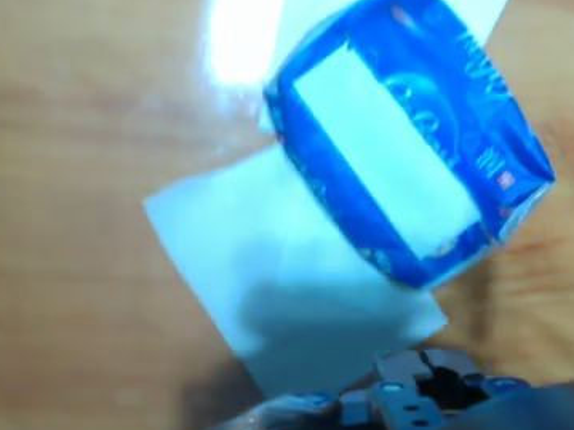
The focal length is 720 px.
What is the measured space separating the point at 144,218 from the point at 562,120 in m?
0.250

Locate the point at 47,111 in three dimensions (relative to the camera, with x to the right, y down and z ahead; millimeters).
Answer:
(-136, -59, 415)

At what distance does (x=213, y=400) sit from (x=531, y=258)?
20.7 cm

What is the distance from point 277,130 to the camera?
0.404 meters

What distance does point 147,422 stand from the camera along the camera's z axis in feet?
1.422

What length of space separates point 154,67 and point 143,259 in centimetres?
11.1

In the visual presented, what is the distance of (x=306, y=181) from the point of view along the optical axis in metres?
0.402

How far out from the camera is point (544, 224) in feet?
1.400

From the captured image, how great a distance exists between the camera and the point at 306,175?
39.6 cm

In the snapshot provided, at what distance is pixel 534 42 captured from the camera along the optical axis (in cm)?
41.5

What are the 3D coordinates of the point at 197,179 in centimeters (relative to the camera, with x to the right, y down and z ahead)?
(-5.2, -2.0, 41.9)

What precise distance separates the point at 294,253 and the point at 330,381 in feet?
0.263

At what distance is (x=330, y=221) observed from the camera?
0.419 meters

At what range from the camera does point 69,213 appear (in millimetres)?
421

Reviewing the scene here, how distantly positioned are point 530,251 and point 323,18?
0.600 feet

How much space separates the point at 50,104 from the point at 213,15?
0.106 m

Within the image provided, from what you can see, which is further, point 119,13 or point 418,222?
point 119,13

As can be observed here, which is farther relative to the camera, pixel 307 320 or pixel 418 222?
pixel 307 320

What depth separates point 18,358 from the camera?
428 mm

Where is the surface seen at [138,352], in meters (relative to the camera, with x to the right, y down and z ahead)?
(-0.088, 0.081, 0.429)
